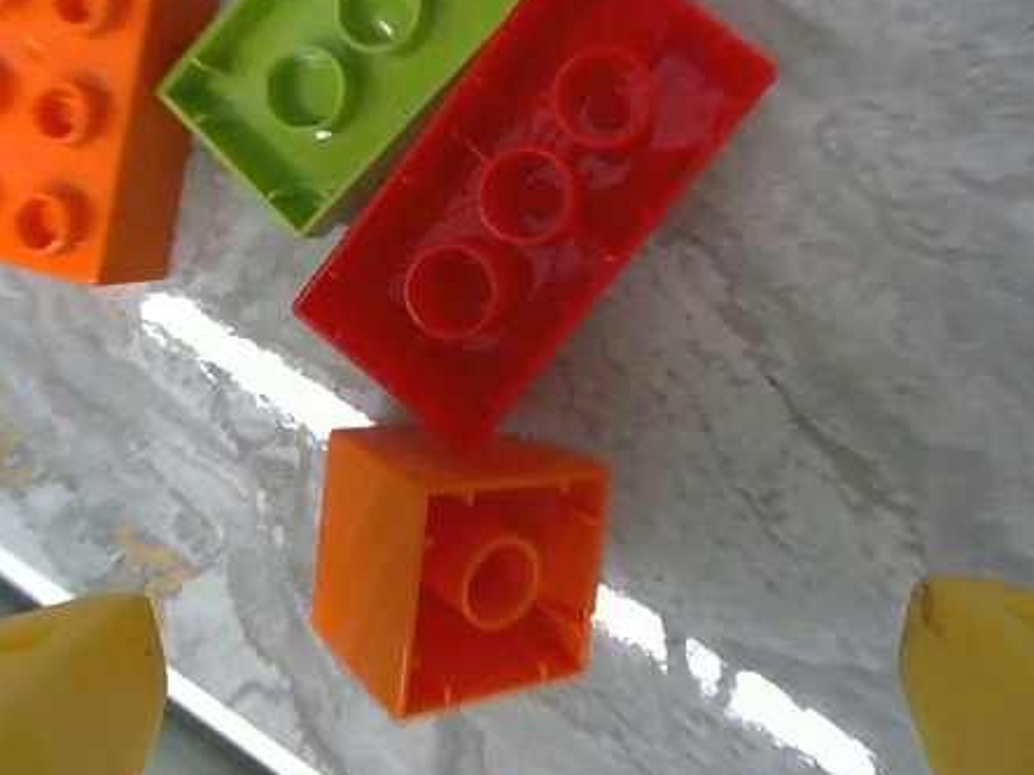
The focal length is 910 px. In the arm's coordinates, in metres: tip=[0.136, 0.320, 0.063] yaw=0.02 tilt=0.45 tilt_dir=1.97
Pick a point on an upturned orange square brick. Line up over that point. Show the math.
Upturned orange square brick: pixel (460, 598)
Spot straight below the gripper: (577, 523)
Error right in the picture ≈ -0.014 m
Error up in the picture ≈ -0.006 m
Picture right, in the arm's axes = (cos(yaw), sin(yaw)) = (cos(0.02), sin(0.02)) = (1.000, 0.020)
Picture up, in the arm's axes = (-sin(yaw), cos(yaw)) = (-0.020, 1.000)
Move = error right * picture right + error up * picture up = -0.014 * (1.000, 0.020) + (-0.006) * (-0.020, 1.000) = (-0.014, -0.006) m
Target = tip + move = (0.136, 0.320) + (-0.014, -0.006) = (0.122, 0.314) m
Length of the move = sqrt((-0.014)^2 + (-0.006)^2) = 0.015 m
Lined up before moving (within 0.02 m)? 0.015 < 0.02, so yes
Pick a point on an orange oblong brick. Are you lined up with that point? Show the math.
Orange oblong brick: pixel (47, 108)
Spot straight below the gripper: (577, 523)
Error right in the picture ≈ -0.073 m
Error up in the picture ≈ 0.061 m
Picture right, in the arm's axes = (cos(yaw), sin(yaw)) = (cos(0.02), sin(0.02)) = (1.000, 0.020)
Picture up, in the arm's axes = (-sin(yaw), cos(yaw)) = (-0.020, 1.000)
Move = error right * picture right + error up * picture up = -0.073 * (1.000, 0.020) + 0.061 * (-0.020, 1.000) = (-0.074, 0.060) m
Target = tip + move = (0.136, 0.320) + (-0.074, 0.060) = (0.062, 0.380) m
Length of the move = sqrt((-0.074)^2 + 0.060^2) = 0.095 m
Lined up (within 0.02 m)? 0.095 >= 0.02, so no
